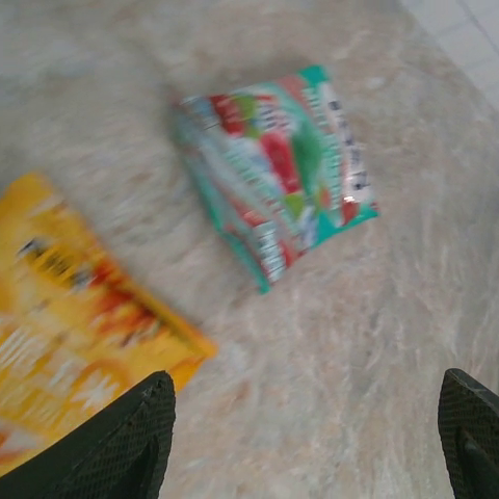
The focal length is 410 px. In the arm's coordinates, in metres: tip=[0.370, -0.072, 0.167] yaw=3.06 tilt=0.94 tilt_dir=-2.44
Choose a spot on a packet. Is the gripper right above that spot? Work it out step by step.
Packet: pixel (271, 151)
Where the gripper would land: (107, 347)
Gap right in the picture ~ 0.089 m
Gap up in the picture ~ 0.117 m
Picture right, in the arm's axes = (cos(yaw), sin(yaw)) = (cos(3.06), sin(3.06)) = (-0.997, 0.082)
Picture up, in the arm's axes = (-sin(yaw), cos(yaw)) = (-0.082, -0.997)
Move = gap right * picture right + gap up * picture up = 0.089 * (-0.997, 0.082) + 0.117 * (-0.082, -0.997) = (-0.098, -0.109) m
New position = tip + move = (0.370, -0.072) + (-0.098, -0.109) = (0.272, -0.181) m
Length of the move = sqrt((-0.098)**2 + (-0.109)**2) = 0.147 m
Lined up (within 0.02 m)? 0.147 >= 0.02, so no
